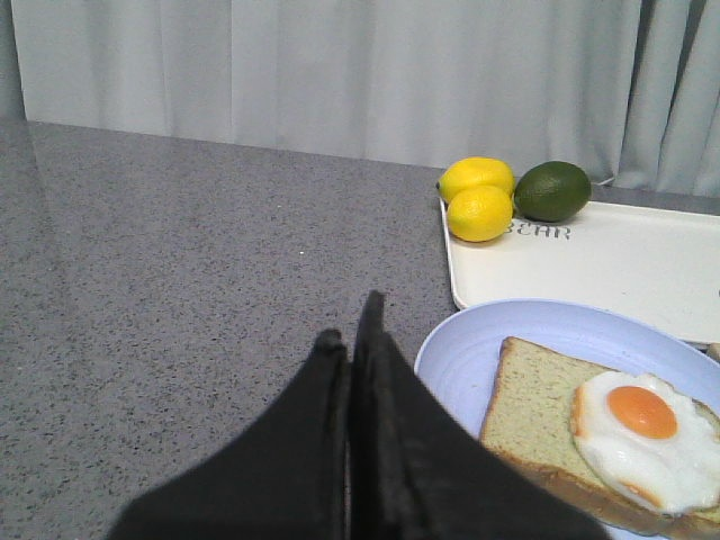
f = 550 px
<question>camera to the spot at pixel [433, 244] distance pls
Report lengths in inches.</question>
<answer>It's about 22.2 inches away.</answer>
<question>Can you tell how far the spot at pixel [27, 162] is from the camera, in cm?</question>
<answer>The camera is 65.3 centimetres from the spot at pixel [27, 162].</answer>
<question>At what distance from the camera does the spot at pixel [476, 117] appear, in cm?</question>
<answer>73.5 centimetres from the camera.</answer>
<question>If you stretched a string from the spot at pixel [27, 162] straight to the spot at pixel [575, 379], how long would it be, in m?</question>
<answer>My estimate is 0.633 metres.</answer>
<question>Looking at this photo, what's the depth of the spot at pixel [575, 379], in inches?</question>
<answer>14.3 inches or so.</answer>
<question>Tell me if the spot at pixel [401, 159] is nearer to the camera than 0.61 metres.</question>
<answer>No</answer>
